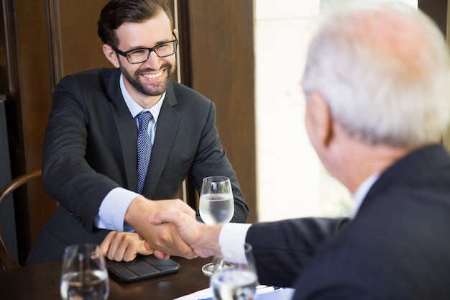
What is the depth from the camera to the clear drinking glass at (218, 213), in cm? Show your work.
Edge pixels: (209, 176), (209, 276)
True size across the line of sight ≈ 19.7 cm
Size in pixels = 276 - 176 = 100 px
Focal length ≈ 1060 px
Depth = focal length · true size / size in pixels = 1060 · 19.7 / 100 = 208.8 cm
